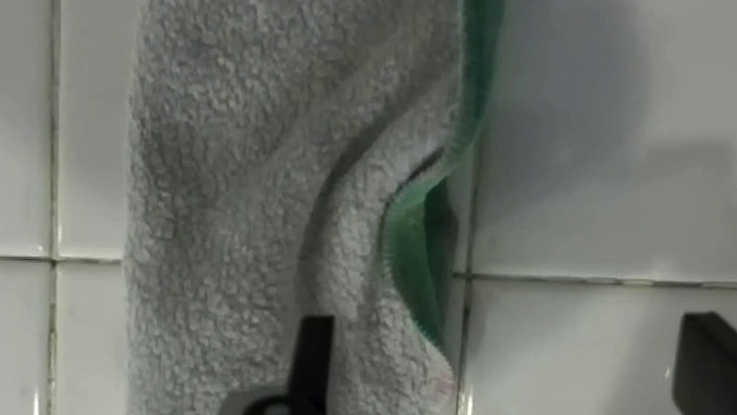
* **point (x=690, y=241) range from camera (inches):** 9
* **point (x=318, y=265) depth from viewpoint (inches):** 8
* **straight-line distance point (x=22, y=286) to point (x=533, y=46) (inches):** 6
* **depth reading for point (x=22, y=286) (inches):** 8
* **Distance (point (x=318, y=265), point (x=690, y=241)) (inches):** 4
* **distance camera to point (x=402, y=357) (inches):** 8
